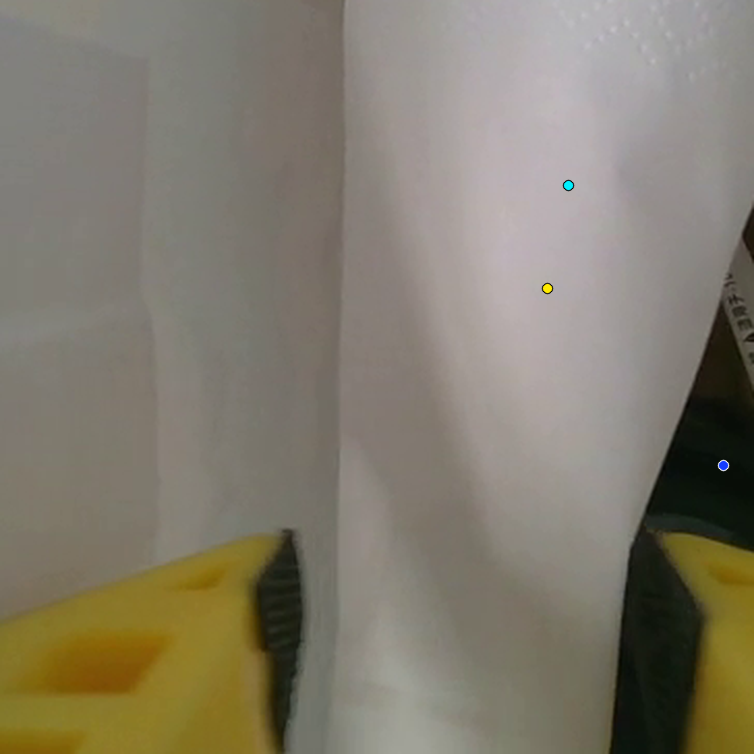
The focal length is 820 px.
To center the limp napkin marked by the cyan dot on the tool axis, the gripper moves 0.01 meters right and 0.04 meters up.
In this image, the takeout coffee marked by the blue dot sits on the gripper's right.
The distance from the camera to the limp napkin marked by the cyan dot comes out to 0.08 meters.
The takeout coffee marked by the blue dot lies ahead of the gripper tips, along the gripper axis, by 0.08 meters.
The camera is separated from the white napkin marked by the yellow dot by 0.08 meters.
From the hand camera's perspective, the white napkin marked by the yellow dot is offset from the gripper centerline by 0.03 meters up.
